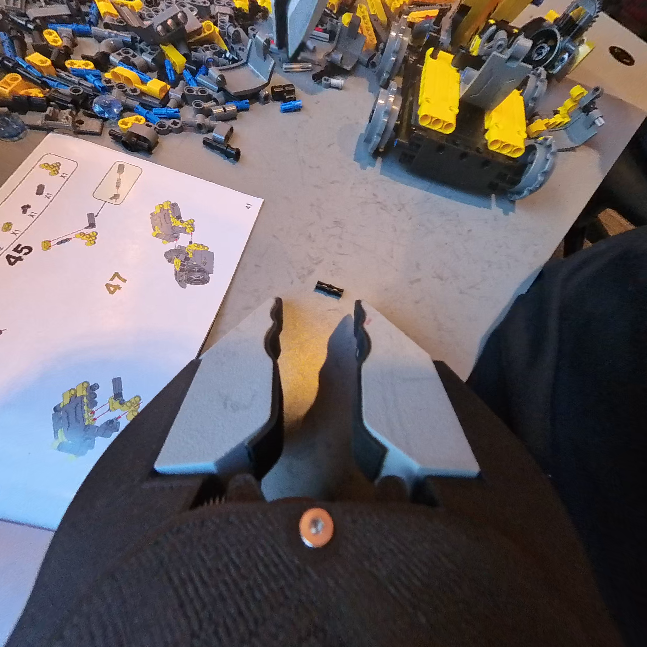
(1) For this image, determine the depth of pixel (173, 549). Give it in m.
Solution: 0.046
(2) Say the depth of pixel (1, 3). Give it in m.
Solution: 0.188
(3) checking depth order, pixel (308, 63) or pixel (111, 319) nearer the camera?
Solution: pixel (111, 319)
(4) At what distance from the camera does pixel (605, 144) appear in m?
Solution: 0.279
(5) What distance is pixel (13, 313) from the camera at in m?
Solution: 0.122
